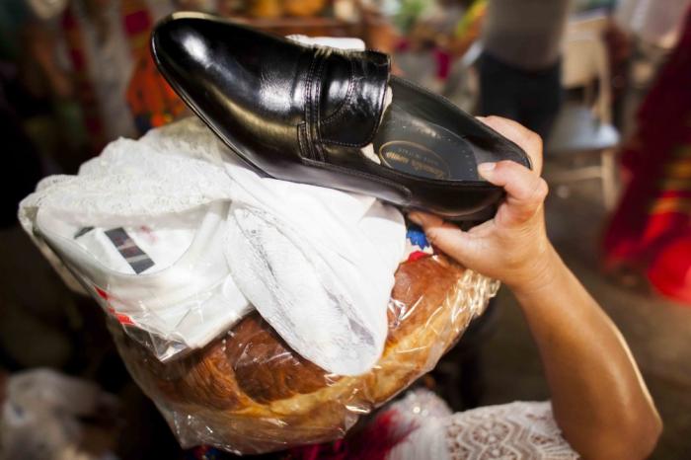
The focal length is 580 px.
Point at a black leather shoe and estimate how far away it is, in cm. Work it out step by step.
Location: (329, 116)
Endpoints: (151, 45), (500, 191)
Size in the image = sqrt((500 - 151)^2 + (191 - 45)^2) = 378 px
Physical size: about 28.6 cm
Distance = focal length * physical size / size in the image = 580 * 28.6 / 378 = 43.9 cm
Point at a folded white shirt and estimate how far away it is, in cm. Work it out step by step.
Location: (221, 249)
Endpoints: (26, 198), (390, 290)
Size in the image = sqrt((390 - 26)^2 + (290 - 198)^2) = 375 px
Physical size: about 28.0 cm
Distance = focal length * physical size / size in the image = 580 * 28.0 / 375 = 43.3 cm
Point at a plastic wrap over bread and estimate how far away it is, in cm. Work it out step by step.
Location: (295, 387)
Endpoints: (165, 414), (494, 292)
Size in the image = sqrt((494 - 165)^2 + (414 - 292)^2) = 351 px
Physical size: about 26.8 cm
Distance = focal length * physical size / size in the image = 580 * 26.8 / 351 = 44.3 cm
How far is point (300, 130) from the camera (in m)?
0.432
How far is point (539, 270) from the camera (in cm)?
46.3
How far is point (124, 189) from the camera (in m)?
0.464
